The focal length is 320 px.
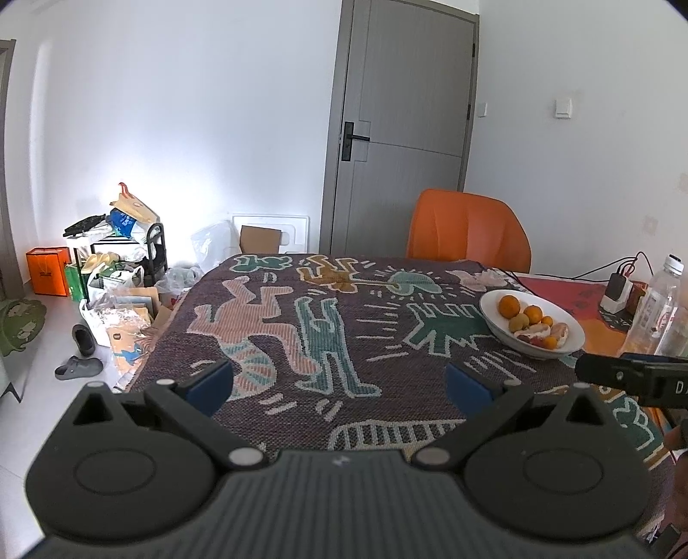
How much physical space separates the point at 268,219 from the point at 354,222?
524mm

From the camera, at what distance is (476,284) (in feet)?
2.14

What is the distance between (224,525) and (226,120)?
1946 millimetres

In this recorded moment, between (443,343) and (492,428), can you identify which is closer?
(492,428)

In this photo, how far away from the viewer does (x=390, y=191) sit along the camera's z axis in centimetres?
187.5

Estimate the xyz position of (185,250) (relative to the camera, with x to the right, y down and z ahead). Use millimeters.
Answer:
(-990, -239, 1872)

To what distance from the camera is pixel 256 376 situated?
0.35 metres

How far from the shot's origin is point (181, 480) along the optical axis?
1.86 inches

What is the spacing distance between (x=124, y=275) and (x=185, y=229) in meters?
0.52

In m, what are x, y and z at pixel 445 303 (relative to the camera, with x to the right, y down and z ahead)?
(0.196, 0.030, 0.573)

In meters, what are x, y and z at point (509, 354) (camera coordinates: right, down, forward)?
(0.258, 0.103, 0.430)

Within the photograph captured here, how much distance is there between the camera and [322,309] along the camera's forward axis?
0.51m

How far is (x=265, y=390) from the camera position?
0.34 m

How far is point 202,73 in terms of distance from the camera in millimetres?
1429

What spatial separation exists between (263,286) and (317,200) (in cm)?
138.4

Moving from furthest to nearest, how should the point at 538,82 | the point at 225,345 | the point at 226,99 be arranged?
the point at 226,99, the point at 538,82, the point at 225,345

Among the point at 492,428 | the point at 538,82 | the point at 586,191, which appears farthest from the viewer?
the point at 538,82

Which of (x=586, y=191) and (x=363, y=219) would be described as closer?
(x=586, y=191)

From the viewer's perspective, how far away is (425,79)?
159.1cm

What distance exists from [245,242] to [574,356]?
5.770ft

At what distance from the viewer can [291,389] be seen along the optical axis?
0.34 metres

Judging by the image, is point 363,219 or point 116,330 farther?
point 363,219

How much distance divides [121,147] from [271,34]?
3.772 feet
